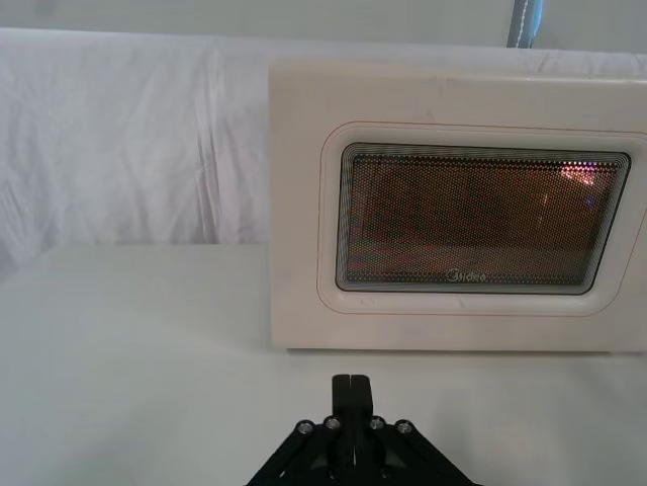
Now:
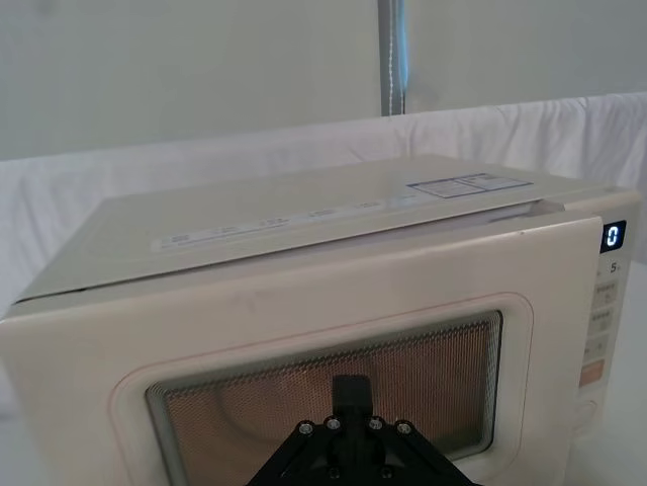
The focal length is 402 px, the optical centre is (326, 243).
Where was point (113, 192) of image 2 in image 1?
hidden
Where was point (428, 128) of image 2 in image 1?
[558, 62]
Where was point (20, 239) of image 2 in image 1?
[194, 105]
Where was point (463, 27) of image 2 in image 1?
out of view
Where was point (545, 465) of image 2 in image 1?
[636, 326]
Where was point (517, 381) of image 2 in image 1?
[630, 230]
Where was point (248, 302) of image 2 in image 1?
[436, 88]
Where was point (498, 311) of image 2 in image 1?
[627, 155]
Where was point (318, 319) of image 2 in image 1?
[483, 118]
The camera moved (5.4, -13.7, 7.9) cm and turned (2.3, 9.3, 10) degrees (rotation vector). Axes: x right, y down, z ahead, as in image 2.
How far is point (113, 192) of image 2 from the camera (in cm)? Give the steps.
In image 1: hidden, so can't triangulate
Depth: about 51.8 cm
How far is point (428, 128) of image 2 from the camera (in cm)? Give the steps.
In image 1: (558, 62)
Lens distortion: small
With the camera's turn undone = (558, 62) rotated by (-2.3, -9.3, -10) degrees = (445, 64)
Disparity in y = 64 - 128 = -64 px
Pixels from centre = 64 - 243 = -179 px
Depth = (focal length * move down - pixels from centre * move ahead) / disparity = (402 * (-13.7) - (-179) * 7.9) / (-64) = (-5507.4 - (-1414.1)) / (-64) = -4093.3 / (-64) = 64.0 cm
